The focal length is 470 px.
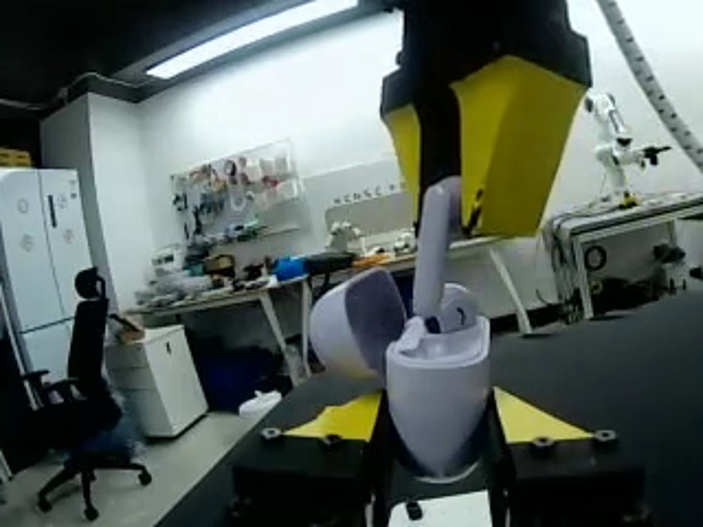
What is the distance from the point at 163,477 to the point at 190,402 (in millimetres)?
725

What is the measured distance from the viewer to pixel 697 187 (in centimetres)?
236.3

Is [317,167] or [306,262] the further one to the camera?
[317,167]

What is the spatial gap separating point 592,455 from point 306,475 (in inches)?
1.85

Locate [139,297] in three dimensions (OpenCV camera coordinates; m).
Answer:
(-1.704, 0.297, 3.430)

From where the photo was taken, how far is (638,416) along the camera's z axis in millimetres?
332

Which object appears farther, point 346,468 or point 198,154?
point 198,154

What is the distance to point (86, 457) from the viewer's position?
6.344 ft

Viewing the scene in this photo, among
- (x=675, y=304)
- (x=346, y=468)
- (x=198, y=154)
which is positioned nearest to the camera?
(x=346, y=468)

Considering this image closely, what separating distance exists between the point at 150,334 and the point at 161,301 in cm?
59.3

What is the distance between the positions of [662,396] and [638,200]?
233.6 centimetres

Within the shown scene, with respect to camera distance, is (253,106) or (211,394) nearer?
(211,394)

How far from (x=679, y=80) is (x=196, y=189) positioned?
3737mm

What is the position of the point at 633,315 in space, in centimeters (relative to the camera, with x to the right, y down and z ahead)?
(40.3, 8.4, 58.1)

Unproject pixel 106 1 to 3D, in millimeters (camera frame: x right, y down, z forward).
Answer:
(-2196, -2070, 3058)

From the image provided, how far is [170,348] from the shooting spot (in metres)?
2.695

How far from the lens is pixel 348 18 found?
3150 millimetres

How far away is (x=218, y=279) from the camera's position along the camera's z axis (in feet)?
10.833

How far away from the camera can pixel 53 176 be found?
2936mm

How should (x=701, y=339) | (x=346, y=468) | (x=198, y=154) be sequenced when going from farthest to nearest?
(x=198, y=154) > (x=701, y=339) > (x=346, y=468)

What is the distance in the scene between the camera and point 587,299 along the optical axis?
85.30 inches

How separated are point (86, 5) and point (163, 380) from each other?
3047mm

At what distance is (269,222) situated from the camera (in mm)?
3424
